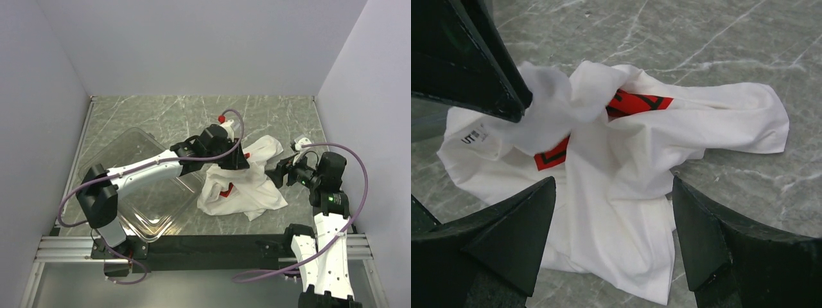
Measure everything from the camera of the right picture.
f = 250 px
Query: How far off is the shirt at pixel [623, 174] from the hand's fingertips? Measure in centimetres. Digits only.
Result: 15.8
